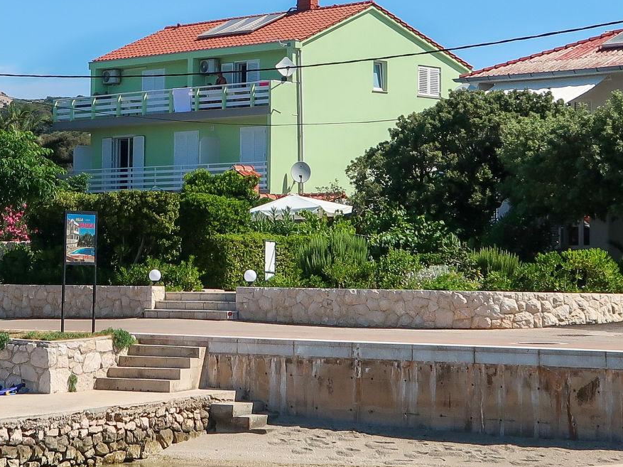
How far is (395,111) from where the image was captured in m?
56.4

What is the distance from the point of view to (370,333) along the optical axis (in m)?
28.4

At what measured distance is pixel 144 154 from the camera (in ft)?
183

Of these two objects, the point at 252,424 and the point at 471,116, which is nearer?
the point at 252,424

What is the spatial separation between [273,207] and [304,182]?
12422mm

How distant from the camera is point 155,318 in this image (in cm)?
3299

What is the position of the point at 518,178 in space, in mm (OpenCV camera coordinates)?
(5389, -1428, 35813)

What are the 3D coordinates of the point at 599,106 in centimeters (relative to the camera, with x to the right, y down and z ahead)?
(824, -363, 3926)

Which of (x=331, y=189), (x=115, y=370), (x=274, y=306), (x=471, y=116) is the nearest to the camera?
(x=115, y=370)

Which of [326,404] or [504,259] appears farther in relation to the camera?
[504,259]

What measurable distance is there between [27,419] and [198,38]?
3856 cm

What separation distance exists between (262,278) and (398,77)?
79.3ft

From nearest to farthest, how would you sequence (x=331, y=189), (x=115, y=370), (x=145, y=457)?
(x=145, y=457) → (x=115, y=370) → (x=331, y=189)

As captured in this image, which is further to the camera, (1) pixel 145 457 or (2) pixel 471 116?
(2) pixel 471 116

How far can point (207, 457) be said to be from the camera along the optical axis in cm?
2182

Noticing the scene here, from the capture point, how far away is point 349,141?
179ft

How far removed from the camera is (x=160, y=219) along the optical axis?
35.3 meters

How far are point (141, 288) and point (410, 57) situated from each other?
27340mm

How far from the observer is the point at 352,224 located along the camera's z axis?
38.8 metres

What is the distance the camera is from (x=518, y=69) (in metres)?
45.5

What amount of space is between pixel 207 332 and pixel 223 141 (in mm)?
25705

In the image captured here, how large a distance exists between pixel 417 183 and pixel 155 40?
2442 centimetres

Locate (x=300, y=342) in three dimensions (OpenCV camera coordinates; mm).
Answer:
(-204, 1982, 25209)
